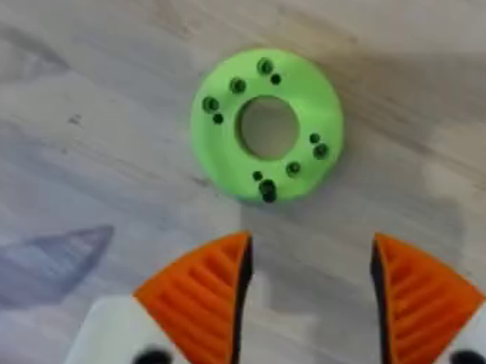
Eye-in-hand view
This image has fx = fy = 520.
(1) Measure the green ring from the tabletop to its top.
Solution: About 0.021 m
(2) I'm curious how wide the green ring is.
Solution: About 0.088 m
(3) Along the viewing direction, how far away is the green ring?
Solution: About 0.309 m
